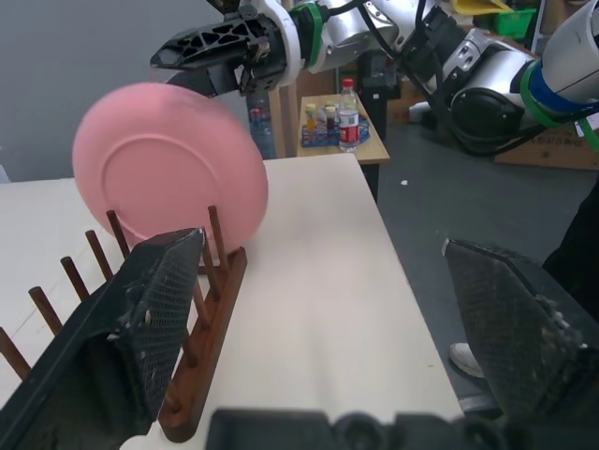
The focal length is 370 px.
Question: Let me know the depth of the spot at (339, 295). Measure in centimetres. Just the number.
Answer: 35.4

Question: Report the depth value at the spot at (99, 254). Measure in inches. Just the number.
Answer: 11.8

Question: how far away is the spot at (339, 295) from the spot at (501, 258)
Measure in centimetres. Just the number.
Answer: 28.2

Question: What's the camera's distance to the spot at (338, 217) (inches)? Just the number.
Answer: 18.7

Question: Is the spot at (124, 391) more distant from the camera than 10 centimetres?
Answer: No.

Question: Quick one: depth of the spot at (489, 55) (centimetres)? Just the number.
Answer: 32.8

